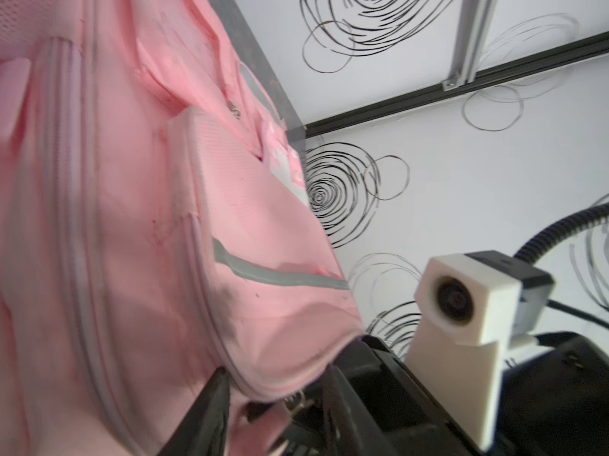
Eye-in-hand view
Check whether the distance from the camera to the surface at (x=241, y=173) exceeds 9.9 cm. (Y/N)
Y.
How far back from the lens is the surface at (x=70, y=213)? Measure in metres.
I'd say 0.080 m.
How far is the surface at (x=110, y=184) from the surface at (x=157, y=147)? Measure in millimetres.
I'd say 37 mm.
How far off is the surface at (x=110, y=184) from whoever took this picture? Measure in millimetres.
I'd estimate 95 mm.
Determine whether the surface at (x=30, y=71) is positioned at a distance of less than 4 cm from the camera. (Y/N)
N.
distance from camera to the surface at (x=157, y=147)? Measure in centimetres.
Close to 12.4 cm.
